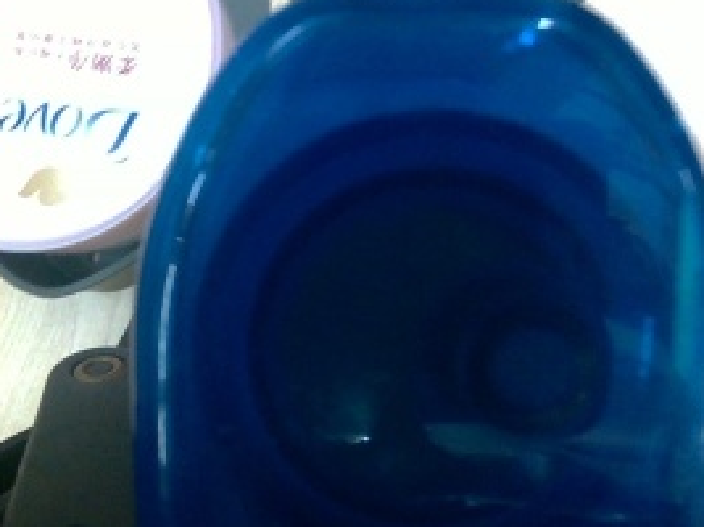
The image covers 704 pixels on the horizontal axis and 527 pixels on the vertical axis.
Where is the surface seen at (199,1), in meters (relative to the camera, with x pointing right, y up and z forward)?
(-0.035, 0.061, 0.129)

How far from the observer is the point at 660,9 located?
8.01 inches

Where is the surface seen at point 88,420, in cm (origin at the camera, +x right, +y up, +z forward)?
(-3.2, -1.9, 6.7)

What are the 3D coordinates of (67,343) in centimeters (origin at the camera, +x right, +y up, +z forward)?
(-10.6, -3.0, 20.1)

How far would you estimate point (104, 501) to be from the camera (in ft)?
0.178

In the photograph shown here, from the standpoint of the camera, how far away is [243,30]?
199 millimetres

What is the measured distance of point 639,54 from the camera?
201 millimetres

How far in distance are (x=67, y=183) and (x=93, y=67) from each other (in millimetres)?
28

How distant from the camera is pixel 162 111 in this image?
0.419 ft

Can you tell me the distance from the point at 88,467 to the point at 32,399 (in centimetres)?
17.1

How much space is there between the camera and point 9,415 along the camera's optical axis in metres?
0.201

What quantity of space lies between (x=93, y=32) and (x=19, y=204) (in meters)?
0.044

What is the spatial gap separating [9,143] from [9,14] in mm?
31

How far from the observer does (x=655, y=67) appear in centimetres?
20.4

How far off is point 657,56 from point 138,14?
169mm

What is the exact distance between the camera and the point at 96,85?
12.7 cm

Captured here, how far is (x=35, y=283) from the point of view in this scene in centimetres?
15.9
